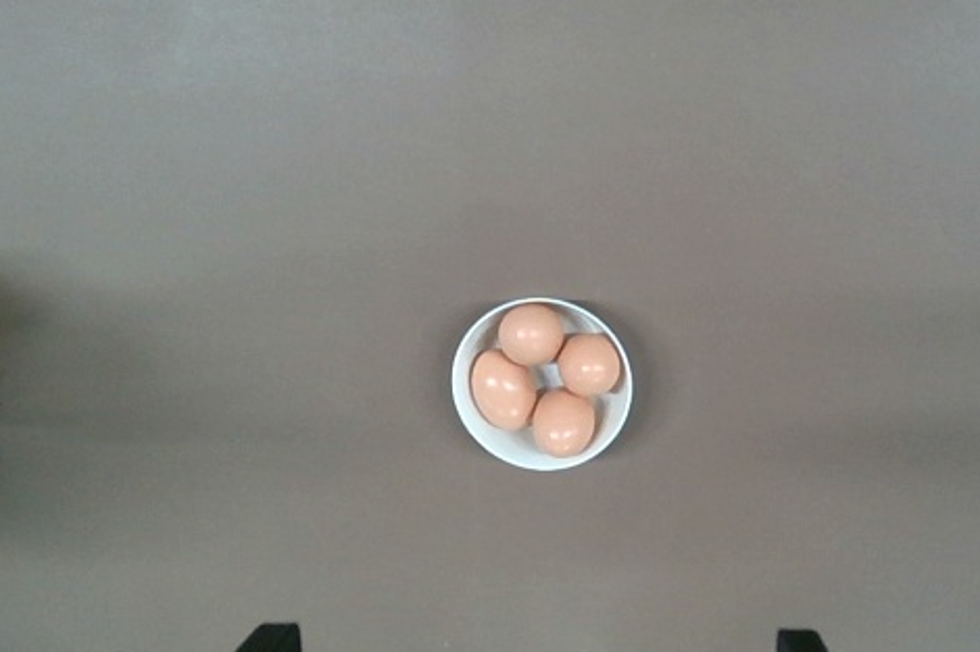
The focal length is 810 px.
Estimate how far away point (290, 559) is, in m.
0.63
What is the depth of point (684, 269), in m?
0.55
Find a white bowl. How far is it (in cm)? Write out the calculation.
Position in the image: (513, 444)
Edges: (453, 384), (632, 384)
Size in pixels = 632 - 453 = 179 px
Physical size ~ 12.1 cm
Depth = focal length * physical size / size in pixels = 810 * 12.1 / 179 = 54.8 cm
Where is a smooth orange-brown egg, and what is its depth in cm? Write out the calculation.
Position in the image: (591, 365)
Edges: (559, 364), (620, 364)
Size in pixels = 620 - 559 = 61 px
Physical size ~ 3.9 cm
Depth = focal length * physical size / size in pixels = 810 * 3.9 / 61 = 51.8 cm
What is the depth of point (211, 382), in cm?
59.2
